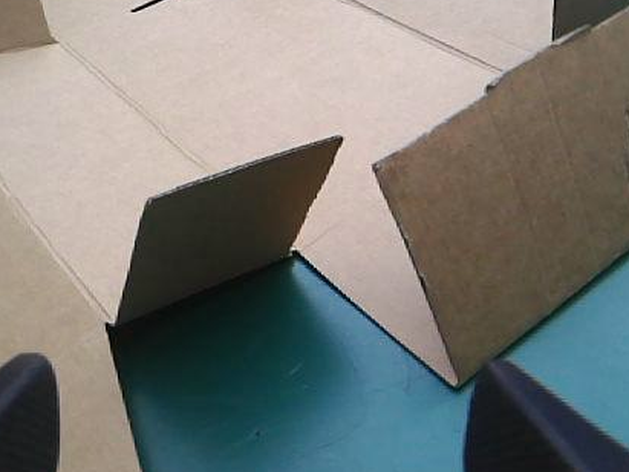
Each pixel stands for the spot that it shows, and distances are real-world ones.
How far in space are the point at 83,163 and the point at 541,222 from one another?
0.25 metres

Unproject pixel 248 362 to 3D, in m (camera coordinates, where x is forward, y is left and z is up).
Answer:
(0.323, 0.028, -0.054)

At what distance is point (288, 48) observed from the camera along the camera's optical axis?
1.627 ft

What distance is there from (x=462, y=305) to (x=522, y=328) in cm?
3.6

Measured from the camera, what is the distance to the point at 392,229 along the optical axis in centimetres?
37.2

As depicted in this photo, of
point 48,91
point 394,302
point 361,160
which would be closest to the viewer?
point 394,302

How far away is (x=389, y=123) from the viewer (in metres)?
0.43

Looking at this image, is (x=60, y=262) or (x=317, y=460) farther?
(x=60, y=262)

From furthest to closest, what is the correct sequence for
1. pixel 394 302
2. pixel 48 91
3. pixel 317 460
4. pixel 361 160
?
pixel 48 91 → pixel 361 160 → pixel 394 302 → pixel 317 460

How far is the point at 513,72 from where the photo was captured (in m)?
0.30

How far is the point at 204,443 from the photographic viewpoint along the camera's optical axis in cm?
29.7

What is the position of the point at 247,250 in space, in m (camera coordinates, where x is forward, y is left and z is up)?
(0.329, 0.029, -0.006)

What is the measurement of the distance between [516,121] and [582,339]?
3.67 inches

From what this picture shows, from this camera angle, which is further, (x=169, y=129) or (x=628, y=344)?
(x=169, y=129)

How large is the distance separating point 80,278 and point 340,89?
0.20m

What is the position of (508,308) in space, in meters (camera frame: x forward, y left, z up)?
(0.313, -0.078, -0.029)

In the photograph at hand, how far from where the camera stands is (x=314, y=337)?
33.0 cm

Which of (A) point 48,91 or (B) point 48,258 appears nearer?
(B) point 48,258

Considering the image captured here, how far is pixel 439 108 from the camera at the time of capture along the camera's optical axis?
0.44 metres

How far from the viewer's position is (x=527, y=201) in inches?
12.25

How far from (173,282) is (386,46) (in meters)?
0.25

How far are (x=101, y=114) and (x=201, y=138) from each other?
0.239 ft

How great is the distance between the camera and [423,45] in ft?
1.59
